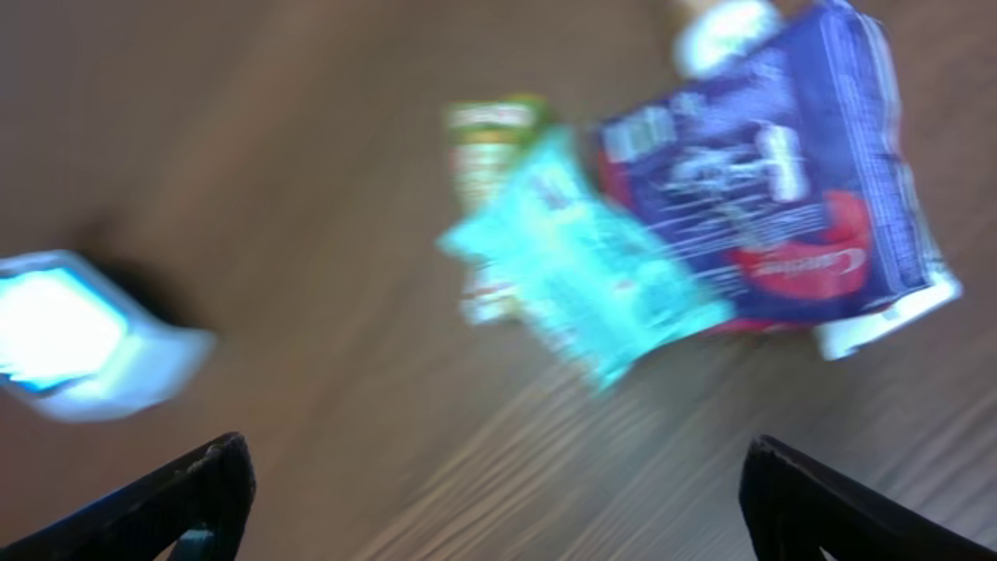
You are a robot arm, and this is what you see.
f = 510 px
In the pointing direction, the distance still to close between the jaws and the white barcode scanner is 25 centimetres.
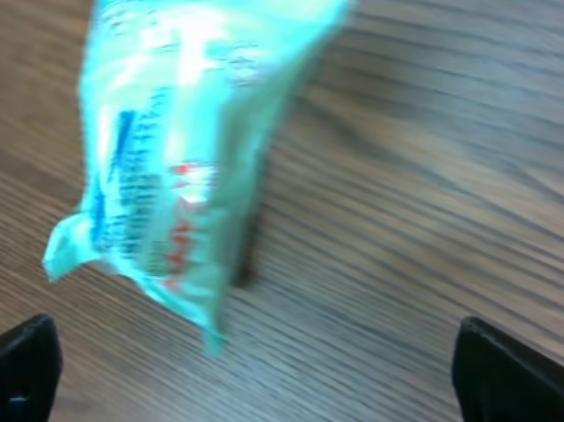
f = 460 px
In the pointing direction, the distance still to close between the jaws and the teal packet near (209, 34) is 8 centimetres.
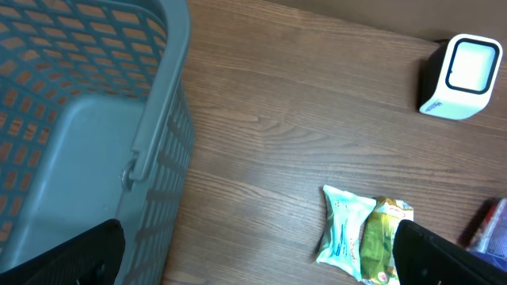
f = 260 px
In the pointing direction, the distance still to close between the jaws and the snack pack near (351, 207) is 26 centimetres.
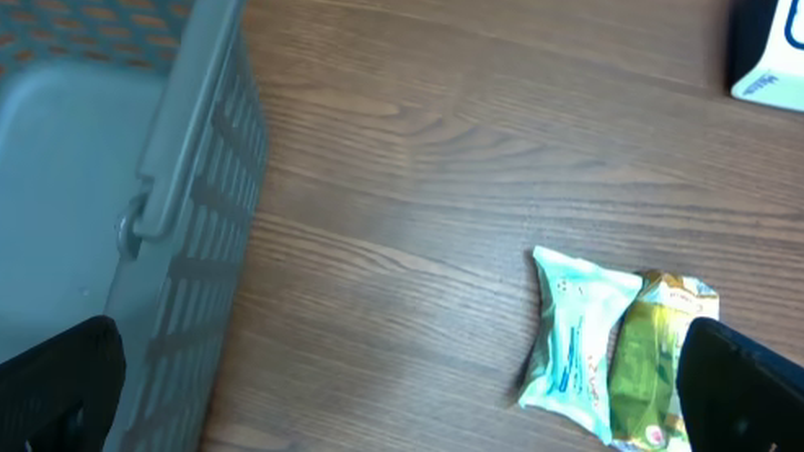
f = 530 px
In the pointing direction, the distance still to close between the jaws and the snack pack near (591, 291) is 26 centimetres.
